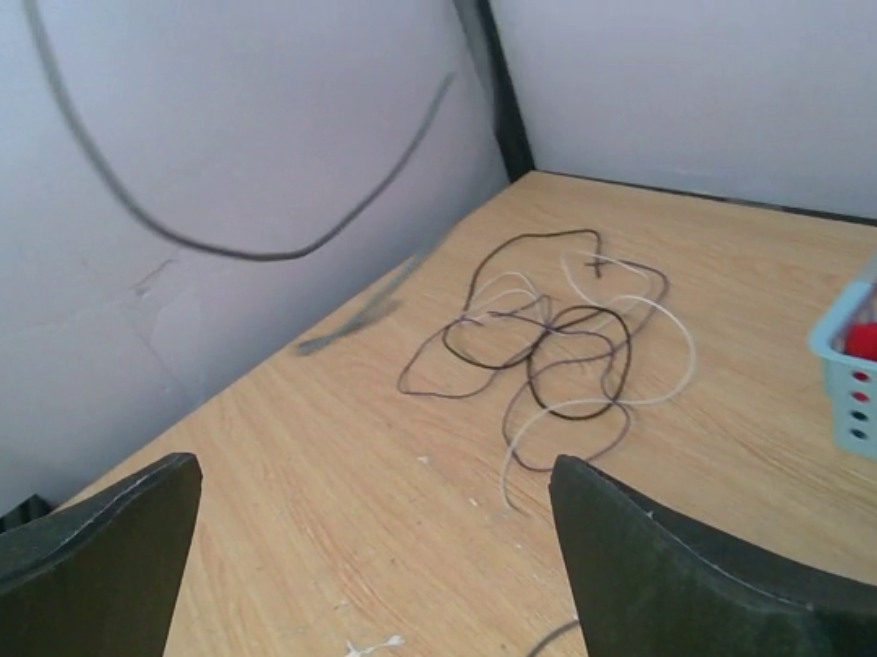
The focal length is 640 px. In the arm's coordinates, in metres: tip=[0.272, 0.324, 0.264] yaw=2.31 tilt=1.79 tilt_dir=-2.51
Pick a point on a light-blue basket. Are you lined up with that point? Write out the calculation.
Light-blue basket: at (868, 390)
Spot straight below the gripper: below the image
Gap right in the image ~ 0.193 m
Gap up in the image ~ 0.158 m
Image right, in the arm's axes = (cos(yaw), sin(yaw)) = (cos(2.31), sin(2.31)) = (-0.674, 0.739)
Image up, in the arm's axes = (-sin(yaw), cos(yaw)) = (-0.739, -0.674)
Move = gap right * image right + gap up * image up = 0.193 * (-0.674, 0.739) + 0.158 * (-0.739, -0.674) = (-0.247, 0.036) m
New position = tip + move = (0.272, 0.324) + (-0.247, 0.036) = (0.025, 0.360) m
Distance to move = sqrt((-0.247)**2 + 0.036**2) = 0.250 m
Lined up (within 0.02 m)? 0.250 >= 0.02, so no
